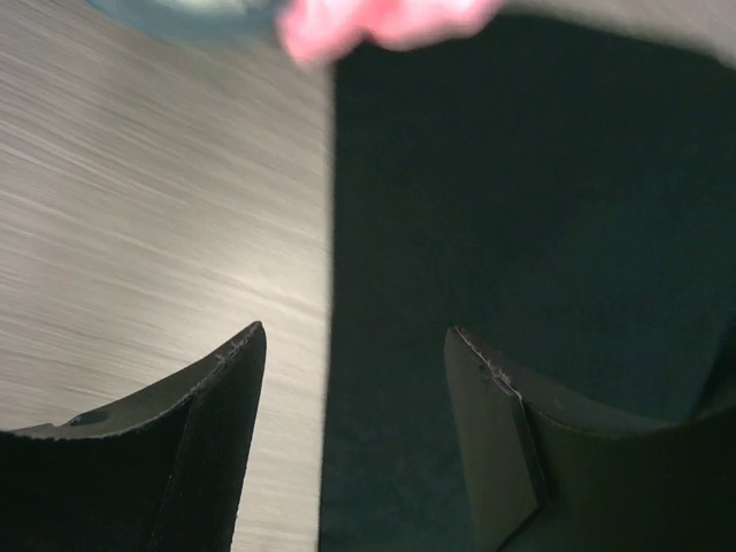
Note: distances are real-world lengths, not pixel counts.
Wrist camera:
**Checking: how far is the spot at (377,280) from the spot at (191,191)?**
14.2 cm

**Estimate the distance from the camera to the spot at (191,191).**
28.9 cm

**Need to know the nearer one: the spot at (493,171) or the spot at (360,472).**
the spot at (493,171)

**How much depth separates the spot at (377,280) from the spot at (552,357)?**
5.9 cm

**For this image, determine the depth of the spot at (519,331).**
37.9 cm

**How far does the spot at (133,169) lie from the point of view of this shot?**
27.7 cm

